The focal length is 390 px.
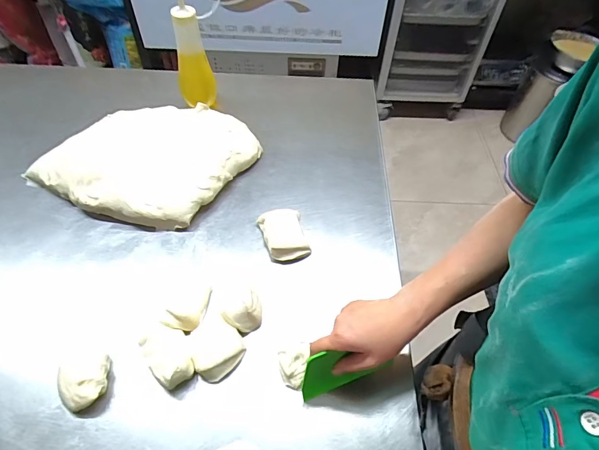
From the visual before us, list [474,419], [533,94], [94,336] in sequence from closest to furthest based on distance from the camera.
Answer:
[474,419] < [94,336] < [533,94]

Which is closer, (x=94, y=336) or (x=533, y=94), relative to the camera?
(x=94, y=336)

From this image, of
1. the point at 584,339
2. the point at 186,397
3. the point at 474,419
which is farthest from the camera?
the point at 186,397

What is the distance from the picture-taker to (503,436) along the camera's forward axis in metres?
0.243

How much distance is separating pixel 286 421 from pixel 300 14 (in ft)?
5.997

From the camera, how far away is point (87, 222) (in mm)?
674

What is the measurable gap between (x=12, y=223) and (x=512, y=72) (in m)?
2.312

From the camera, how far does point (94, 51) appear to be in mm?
2316

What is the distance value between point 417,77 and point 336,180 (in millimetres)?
1551

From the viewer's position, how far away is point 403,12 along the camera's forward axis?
1714mm

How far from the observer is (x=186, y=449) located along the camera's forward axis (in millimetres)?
464

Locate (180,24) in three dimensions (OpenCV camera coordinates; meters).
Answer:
(-0.230, -0.386, 0.751)

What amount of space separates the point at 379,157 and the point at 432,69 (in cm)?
147.7

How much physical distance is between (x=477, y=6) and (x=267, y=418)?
6.431 feet

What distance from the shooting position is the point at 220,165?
0.706m

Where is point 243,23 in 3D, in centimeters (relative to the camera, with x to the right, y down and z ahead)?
(-29.2, -103.9, 201.4)

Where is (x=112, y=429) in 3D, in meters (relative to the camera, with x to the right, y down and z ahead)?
(-0.230, 0.250, 0.477)

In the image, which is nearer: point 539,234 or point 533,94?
point 539,234

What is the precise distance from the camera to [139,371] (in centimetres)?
50.8

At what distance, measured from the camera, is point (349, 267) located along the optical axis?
635mm

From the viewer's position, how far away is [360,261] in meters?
0.642

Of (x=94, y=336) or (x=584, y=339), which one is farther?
(x=94, y=336)

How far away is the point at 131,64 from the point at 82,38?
28.0 cm
